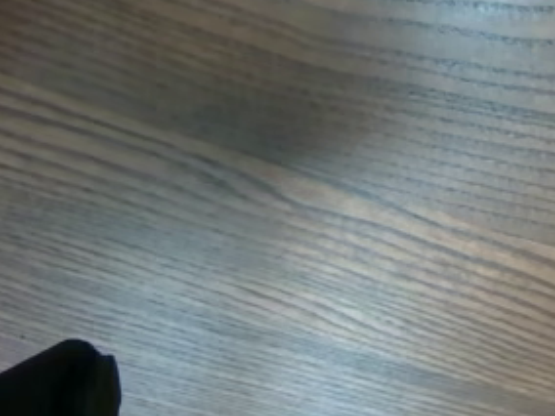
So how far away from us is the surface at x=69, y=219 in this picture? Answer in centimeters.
26.6 cm

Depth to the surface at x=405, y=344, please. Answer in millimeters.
278 mm

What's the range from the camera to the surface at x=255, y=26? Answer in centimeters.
22.9 cm

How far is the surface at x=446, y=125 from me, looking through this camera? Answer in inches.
9.3 in

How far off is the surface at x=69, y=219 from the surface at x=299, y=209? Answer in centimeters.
8.8 cm

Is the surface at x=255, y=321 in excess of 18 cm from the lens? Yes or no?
Yes

